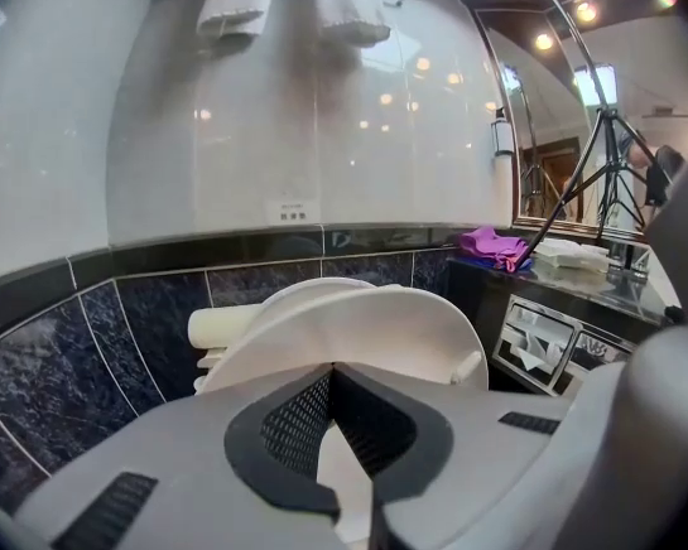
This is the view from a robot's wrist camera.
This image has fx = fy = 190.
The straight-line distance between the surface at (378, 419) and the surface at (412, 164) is 18.7 in.
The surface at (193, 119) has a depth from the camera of 9.1 in.
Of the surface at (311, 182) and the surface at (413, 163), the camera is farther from the surface at (413, 163).
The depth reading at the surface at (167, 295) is 11.8 in.
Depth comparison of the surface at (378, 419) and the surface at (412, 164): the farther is the surface at (412, 164).
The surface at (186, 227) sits 11.2 in from the camera.
